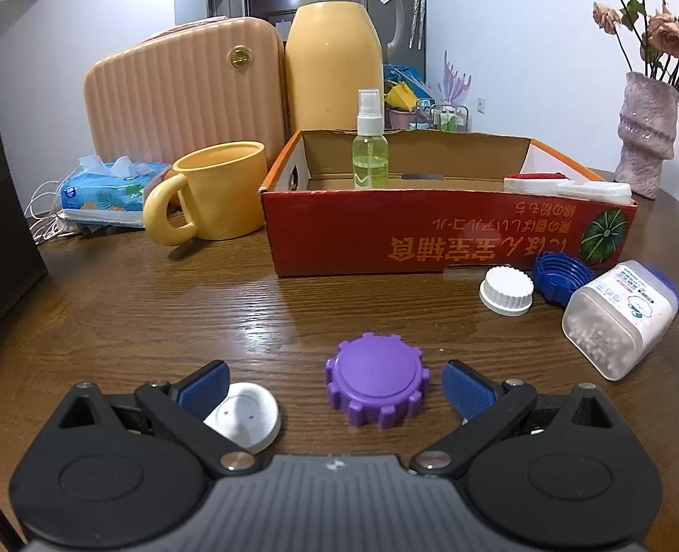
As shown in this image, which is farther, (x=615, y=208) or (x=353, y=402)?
(x=615, y=208)

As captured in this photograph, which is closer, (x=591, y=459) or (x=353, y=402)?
(x=591, y=459)

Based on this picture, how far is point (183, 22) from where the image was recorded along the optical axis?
74.68 inches

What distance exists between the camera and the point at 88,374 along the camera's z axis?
0.175 metres

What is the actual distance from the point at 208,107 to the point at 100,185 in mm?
173

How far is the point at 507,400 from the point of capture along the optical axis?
0.272 ft

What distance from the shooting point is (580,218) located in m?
0.216

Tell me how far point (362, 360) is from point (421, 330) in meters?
0.057

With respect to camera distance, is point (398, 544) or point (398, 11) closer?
point (398, 544)

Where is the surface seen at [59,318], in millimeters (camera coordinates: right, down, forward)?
(-252, 38, 222)

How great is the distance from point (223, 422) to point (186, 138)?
0.396 meters

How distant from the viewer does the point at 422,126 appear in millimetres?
2018

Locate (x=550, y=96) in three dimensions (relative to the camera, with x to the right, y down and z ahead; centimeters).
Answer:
(81.1, -69.3, 96.6)

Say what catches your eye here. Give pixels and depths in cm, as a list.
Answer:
- purple toothed cap (377, 391): 15.0 cm
- green spray bottle (371, 154): 27.3 cm
- white round lid (245, 413): 15.0 cm
- white ribbed cap (507, 291): 20.7 cm
- yellow mug (217, 192): 28.3 cm
- box (446, 237): 23.2 cm

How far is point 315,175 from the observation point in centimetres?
42.9

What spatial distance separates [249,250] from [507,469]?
275mm

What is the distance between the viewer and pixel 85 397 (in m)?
0.072

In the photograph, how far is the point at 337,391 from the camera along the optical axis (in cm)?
15.4
